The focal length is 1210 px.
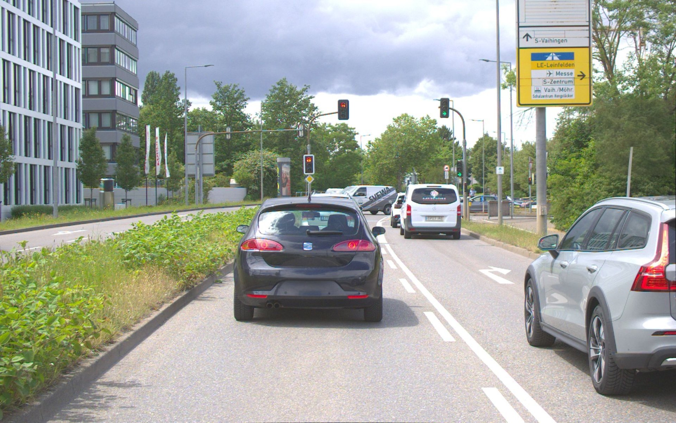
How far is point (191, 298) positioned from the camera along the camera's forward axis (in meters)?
15.7

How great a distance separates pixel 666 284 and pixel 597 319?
1.60m

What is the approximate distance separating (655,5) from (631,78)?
8.17 m

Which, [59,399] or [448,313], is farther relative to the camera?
[448,313]

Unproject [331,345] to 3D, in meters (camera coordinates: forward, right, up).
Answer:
(11.97, -0.04, -1.36)

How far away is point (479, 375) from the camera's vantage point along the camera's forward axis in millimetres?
10115

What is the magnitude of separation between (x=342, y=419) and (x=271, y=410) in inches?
22.8

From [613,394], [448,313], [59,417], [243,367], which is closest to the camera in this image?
[59,417]

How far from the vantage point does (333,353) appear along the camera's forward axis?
11.4m

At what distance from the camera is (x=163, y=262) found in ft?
53.7

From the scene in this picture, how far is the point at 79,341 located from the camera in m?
9.13

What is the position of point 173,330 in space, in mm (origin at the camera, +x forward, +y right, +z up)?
(12982, -1747, -1320)

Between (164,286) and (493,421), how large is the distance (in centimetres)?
742

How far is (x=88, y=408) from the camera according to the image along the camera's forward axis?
8.48m

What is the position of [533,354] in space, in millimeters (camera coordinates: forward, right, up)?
(11397, 1868, -1384)

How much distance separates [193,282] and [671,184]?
39002 mm

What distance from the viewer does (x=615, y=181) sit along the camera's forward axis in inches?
2035

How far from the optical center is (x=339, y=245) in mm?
13170

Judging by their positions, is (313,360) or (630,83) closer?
(313,360)

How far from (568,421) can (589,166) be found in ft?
160

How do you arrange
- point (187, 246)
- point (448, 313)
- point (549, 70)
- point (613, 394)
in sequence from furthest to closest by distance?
point (549, 70)
point (187, 246)
point (448, 313)
point (613, 394)

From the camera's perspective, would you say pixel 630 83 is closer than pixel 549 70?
No

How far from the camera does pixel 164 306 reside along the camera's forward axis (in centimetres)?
1396
